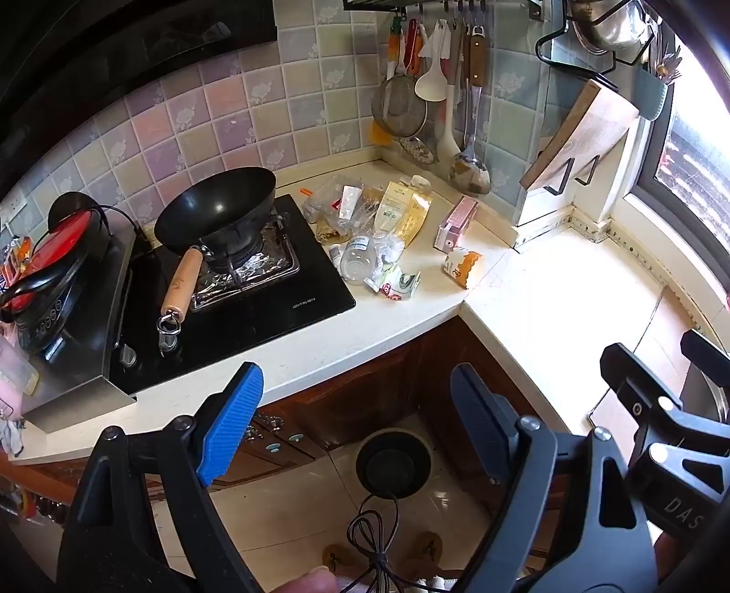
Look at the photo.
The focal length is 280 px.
measured depth of the strainer @ <399, 107>	591 mm
measured depth of pixel <595, 273>	476 mm
range pixel <161, 202> to pixel <216, 179>	294 mm
direct distance the black wok @ <219, 215>–pixel <516, 402>	690 mm
viewer distance to the black wok @ <219, 215>	541 mm
depth at pixel <161, 202>	645 mm
pixel <274, 240> distance from the strainer @ <399, 107>	453 mm
distance from camera to pixel <516, 402>	396 mm
